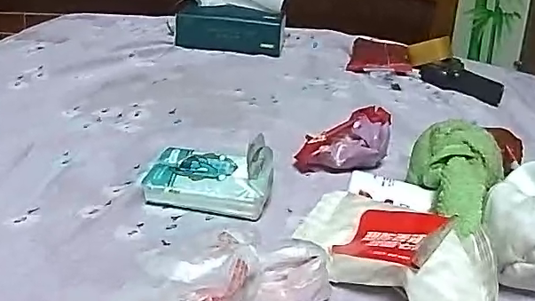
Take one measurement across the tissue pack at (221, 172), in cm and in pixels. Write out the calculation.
True span ≈ 8.1 cm
Opposite edges: (150, 163), (273, 180)
Apparent span = √((273 − 150)² + (180 − 163)²) = 124 px
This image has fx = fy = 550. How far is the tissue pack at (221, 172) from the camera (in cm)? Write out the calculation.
Depth = focal length × true span / apparent span = 550 × 8.1 / 124 = 35.9 cm
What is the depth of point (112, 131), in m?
0.453
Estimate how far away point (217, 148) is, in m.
0.430
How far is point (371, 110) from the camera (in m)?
0.413
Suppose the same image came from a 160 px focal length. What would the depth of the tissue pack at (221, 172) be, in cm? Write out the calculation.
Depth = focal length × true span / apparent span = 160 × 8.1 / 124 = 10.5 cm
